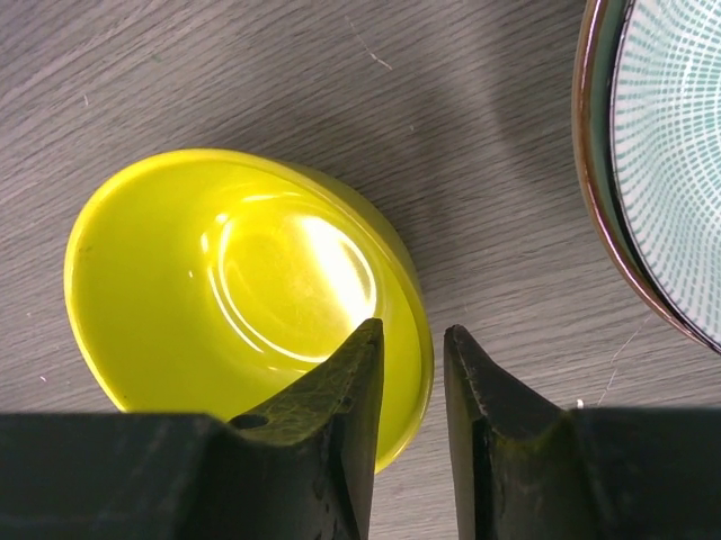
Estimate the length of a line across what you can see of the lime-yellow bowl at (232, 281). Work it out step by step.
Physical span ≈ 10.6 cm
Edge pixels: (66, 252), (431, 343)
Span in the image = sqrt((431 - 66)^2 + (343 - 252)^2) = 376 px
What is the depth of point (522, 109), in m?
0.15
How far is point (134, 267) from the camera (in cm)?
15.7
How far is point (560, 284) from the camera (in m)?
0.17
